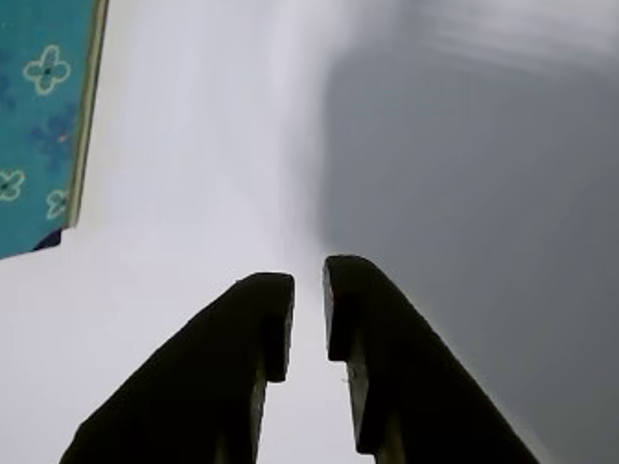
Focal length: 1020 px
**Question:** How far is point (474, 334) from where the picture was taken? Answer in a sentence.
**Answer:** The depth of point (474, 334) is 171 mm.

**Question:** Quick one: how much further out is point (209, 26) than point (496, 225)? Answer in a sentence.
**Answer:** Relative to point (496, 225), point (209, 26) is further back by 41 mm.

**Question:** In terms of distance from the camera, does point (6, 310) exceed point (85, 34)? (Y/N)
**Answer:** Y

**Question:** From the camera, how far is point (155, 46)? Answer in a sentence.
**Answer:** Seen from the camera, point (155, 46) lies at a depth of 219 mm.

